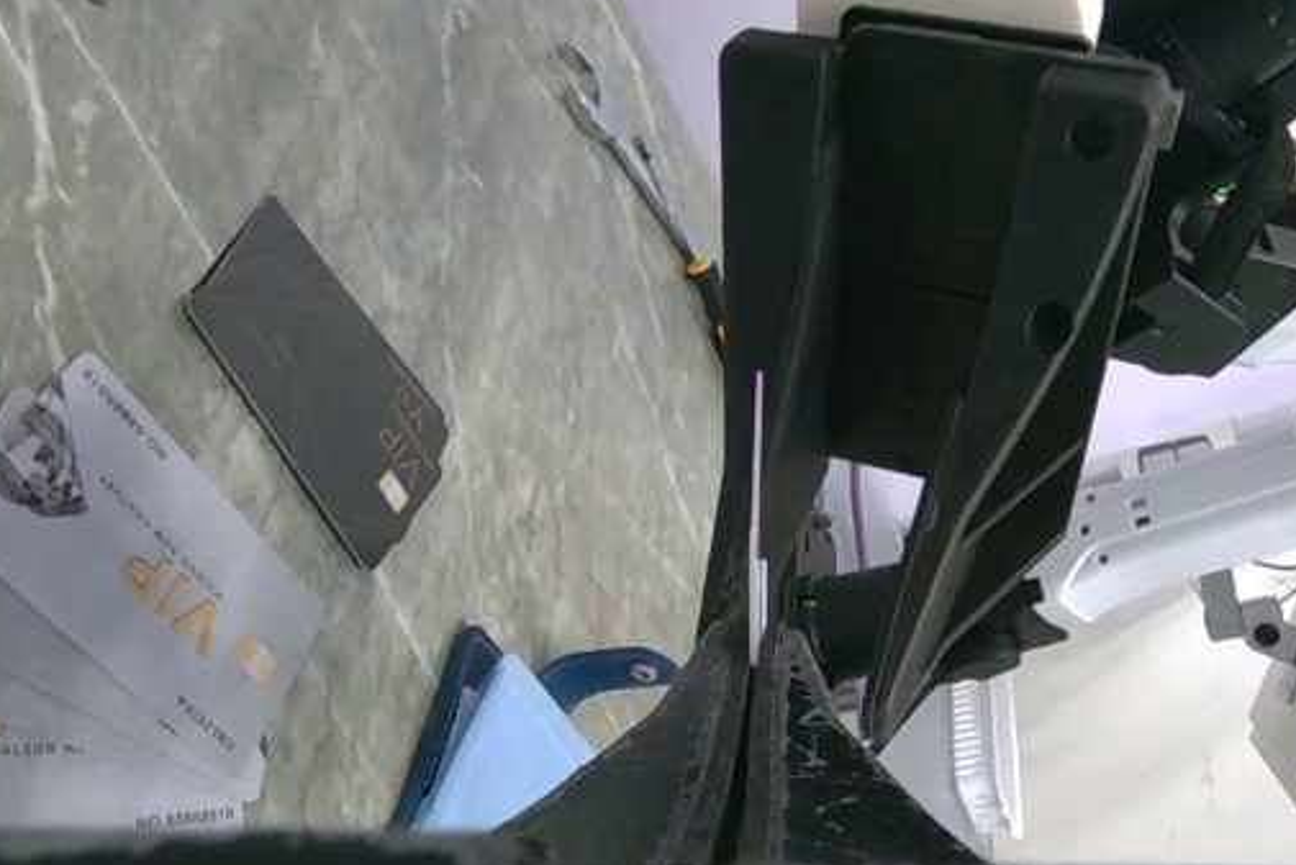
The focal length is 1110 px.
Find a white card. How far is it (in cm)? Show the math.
Location: (96, 524)
Edges: (16, 439), (279, 702)
Apparent size = √((279 - 16)² + (702 - 439)²) = 372 px
Actual size ≈ 8.2 cm
Depth = focal length × actual size / apparent size = 1110 × 8.2 / 372 = 24.5 cm
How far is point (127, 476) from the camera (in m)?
0.241
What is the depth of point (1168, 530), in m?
0.544
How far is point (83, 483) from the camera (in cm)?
23.0
